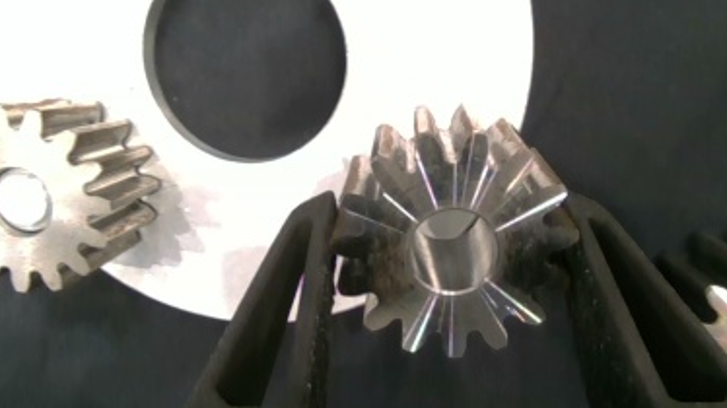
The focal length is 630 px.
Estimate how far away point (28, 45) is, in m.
0.156
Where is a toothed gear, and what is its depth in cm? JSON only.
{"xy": [47, 142], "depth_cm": 13.3}
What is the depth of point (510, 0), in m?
0.147
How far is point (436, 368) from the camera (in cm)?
17.9
